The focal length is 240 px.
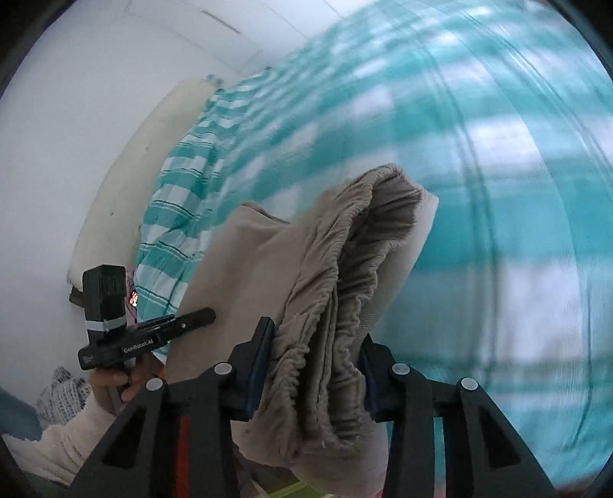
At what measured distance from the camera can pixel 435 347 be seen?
0.516ft

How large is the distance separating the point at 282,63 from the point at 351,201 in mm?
1514

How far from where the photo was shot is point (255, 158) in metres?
0.595

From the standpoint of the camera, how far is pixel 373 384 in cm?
7.0

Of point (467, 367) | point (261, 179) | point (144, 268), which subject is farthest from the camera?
point (144, 268)

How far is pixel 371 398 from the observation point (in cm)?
6.5

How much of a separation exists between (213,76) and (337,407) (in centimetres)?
259.7

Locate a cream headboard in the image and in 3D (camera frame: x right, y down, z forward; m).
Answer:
(134, 161), at (-0.974, -0.566, 0.948)

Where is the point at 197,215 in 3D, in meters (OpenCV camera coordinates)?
(-0.432, -0.184, 0.815)

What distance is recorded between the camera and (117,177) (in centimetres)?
89.4

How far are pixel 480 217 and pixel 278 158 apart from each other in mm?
439

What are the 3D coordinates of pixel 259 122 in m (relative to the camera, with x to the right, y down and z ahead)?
(-0.186, -0.520, 0.748)

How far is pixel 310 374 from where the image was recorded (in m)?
0.086

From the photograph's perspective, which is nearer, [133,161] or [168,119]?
[133,161]

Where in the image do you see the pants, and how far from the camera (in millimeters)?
(337, 307), 96 millimeters

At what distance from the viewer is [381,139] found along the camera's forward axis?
0.937 ft

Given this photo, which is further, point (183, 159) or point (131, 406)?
point (183, 159)

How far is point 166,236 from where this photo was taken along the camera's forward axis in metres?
0.714

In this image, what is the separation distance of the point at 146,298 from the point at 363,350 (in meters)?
0.759
